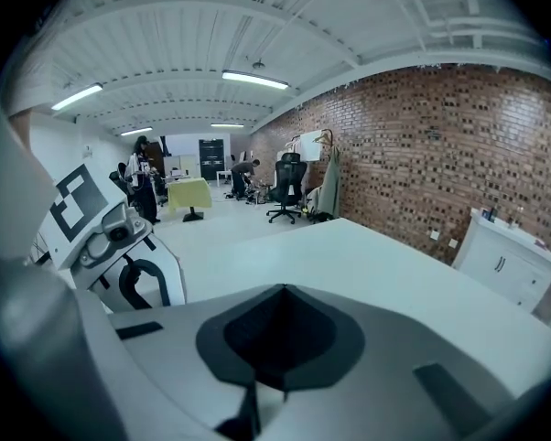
### Compute the depth of the spot at (324,209) in camera coordinates.
2.0 metres

### Compute the depth of the spot at (329,121) in camera coordinates.
2.1 metres

### Compute the depth of the spot at (391,227) in camera coordinates.
1.5 metres

### Compute the depth of the spot at (234,196) in camera coordinates.
4.3 metres

